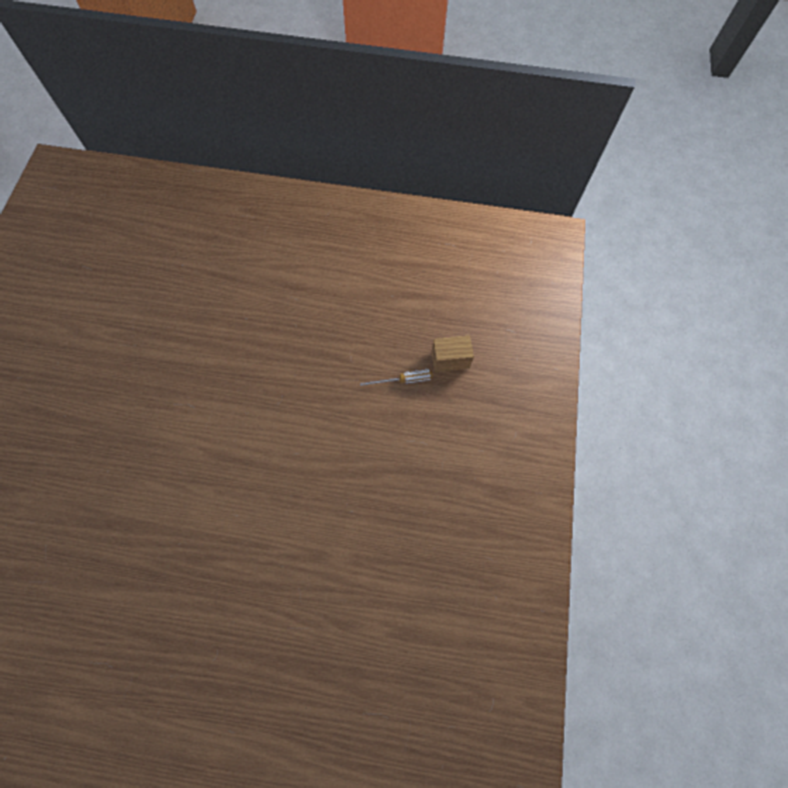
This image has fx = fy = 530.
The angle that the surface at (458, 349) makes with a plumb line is 90 degrees.
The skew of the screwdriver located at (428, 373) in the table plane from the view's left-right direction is 9 degrees.
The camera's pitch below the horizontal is 69 degrees.
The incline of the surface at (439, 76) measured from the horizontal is 90 degrees.
